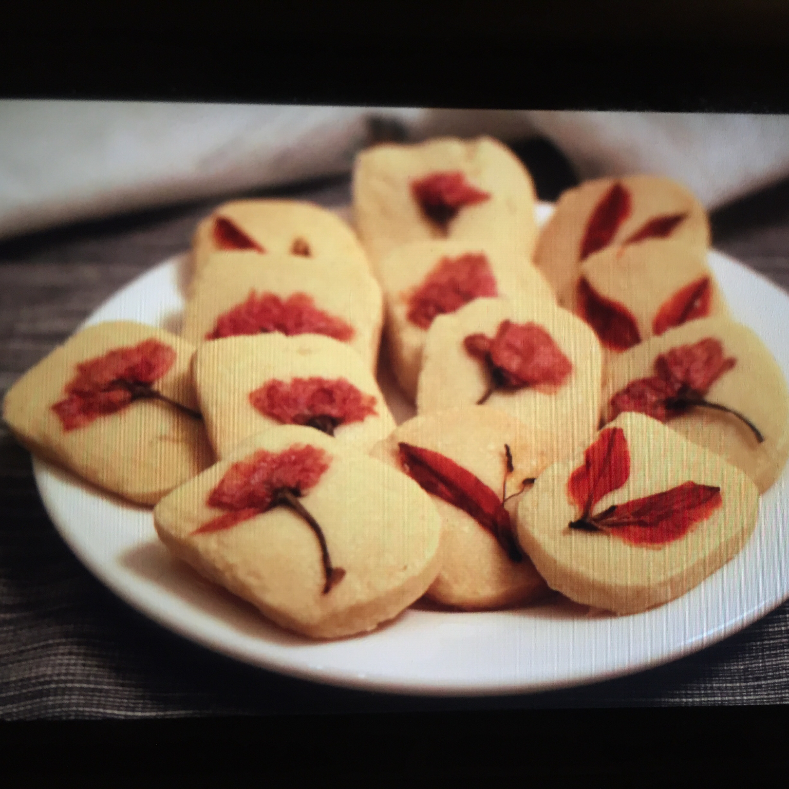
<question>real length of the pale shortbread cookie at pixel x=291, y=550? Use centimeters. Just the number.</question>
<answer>5.1</answer>
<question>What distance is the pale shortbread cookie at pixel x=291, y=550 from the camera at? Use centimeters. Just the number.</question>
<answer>23.0</answer>
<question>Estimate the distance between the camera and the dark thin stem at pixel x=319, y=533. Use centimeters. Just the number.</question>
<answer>23.1</answer>
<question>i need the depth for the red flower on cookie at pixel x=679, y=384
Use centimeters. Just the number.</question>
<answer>26.3</answer>
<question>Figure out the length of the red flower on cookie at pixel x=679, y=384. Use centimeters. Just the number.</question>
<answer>2.8</answer>
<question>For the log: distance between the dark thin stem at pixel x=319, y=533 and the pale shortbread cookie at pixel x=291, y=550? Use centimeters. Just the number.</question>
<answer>0.6</answer>
